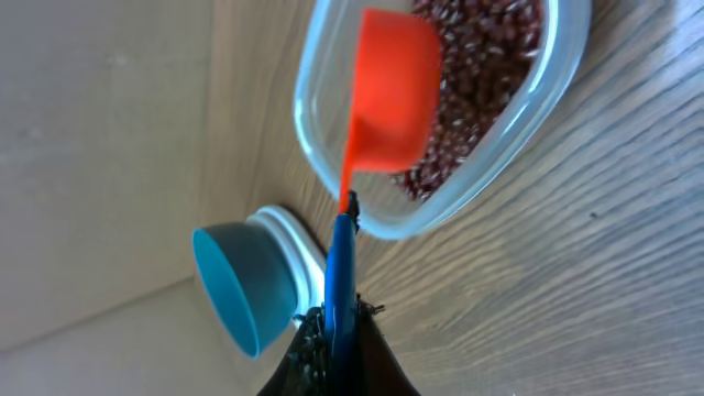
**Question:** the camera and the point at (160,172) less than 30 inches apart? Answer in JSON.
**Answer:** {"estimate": true}

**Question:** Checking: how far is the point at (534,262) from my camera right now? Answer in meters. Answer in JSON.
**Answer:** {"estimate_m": 0.217}

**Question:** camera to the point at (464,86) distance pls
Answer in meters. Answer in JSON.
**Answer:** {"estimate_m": 0.192}

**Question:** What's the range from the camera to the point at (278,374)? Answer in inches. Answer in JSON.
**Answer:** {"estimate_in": 2.4}

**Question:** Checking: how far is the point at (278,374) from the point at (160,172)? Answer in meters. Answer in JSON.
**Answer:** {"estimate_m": 0.666}

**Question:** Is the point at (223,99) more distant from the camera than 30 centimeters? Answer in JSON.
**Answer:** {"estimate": true}

